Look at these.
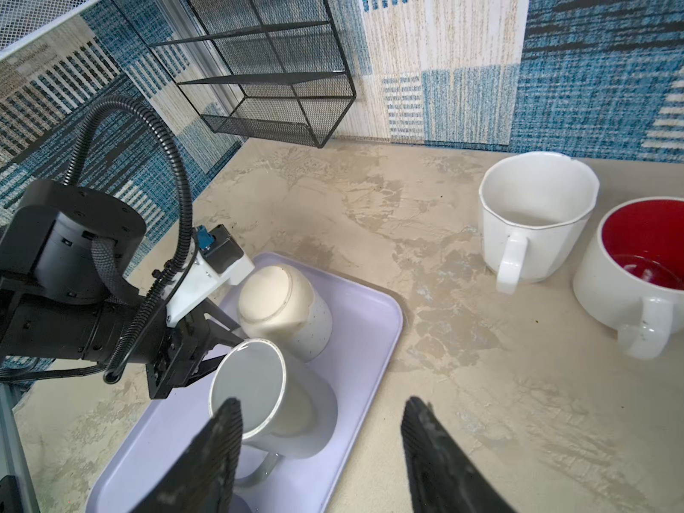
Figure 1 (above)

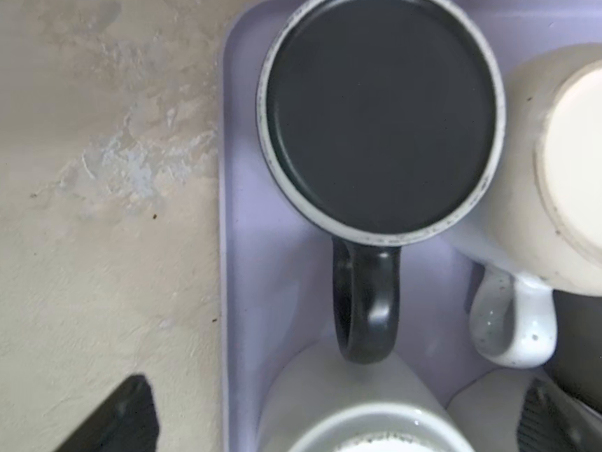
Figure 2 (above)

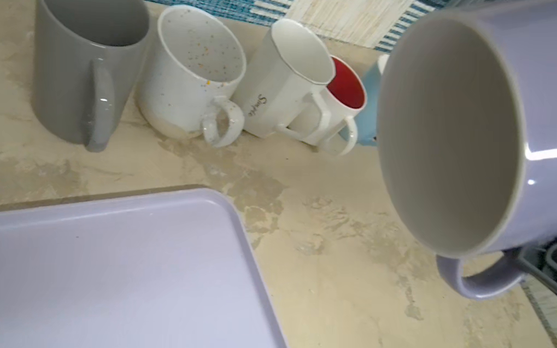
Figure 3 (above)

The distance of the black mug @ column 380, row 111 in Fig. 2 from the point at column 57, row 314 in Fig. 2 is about 0.182 meters.
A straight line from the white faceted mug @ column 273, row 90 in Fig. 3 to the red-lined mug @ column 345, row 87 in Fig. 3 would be 0.149 meters long.
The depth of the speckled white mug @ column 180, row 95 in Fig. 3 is 0.339 meters.
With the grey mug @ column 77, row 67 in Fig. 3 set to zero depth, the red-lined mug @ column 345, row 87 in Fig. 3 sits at 0.252 meters.
